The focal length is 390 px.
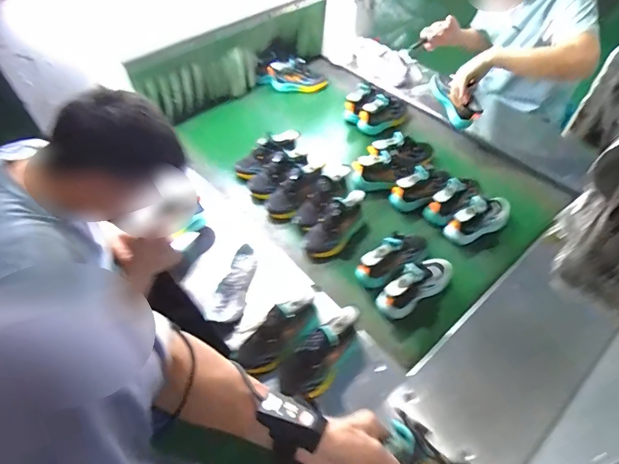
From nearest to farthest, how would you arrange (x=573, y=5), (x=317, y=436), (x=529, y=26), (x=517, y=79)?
1. (x=317, y=436)
2. (x=573, y=5)
3. (x=529, y=26)
4. (x=517, y=79)

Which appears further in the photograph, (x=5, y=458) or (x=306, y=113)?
(x=306, y=113)

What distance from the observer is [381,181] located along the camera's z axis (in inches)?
44.87

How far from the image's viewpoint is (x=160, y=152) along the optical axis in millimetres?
809

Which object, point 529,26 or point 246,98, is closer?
point 529,26

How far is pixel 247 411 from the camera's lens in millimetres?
421

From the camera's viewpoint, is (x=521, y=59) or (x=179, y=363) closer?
(x=179, y=363)

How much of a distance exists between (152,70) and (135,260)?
634 millimetres

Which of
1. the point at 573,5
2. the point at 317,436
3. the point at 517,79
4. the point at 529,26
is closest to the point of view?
the point at 317,436

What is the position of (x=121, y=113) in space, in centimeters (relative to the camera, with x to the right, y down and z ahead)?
(-34.3, -21.6, 71.5)

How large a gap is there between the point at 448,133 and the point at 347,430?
42.59 inches

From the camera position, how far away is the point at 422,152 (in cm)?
124.5

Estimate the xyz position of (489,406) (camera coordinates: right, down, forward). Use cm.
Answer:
(36.0, 34.9, 78.4)

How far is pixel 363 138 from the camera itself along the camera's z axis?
133.5cm

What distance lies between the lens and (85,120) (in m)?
0.707

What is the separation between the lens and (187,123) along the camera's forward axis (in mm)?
1463

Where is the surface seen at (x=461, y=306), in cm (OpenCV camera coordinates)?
(35.5, 17.5, 91.3)

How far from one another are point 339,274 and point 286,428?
2.000 ft

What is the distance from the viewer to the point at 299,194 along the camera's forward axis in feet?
3.556

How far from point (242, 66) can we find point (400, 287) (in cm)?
94.9

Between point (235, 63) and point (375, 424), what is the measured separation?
1199mm

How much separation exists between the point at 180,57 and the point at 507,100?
1132 millimetres

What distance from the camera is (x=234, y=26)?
1257 mm
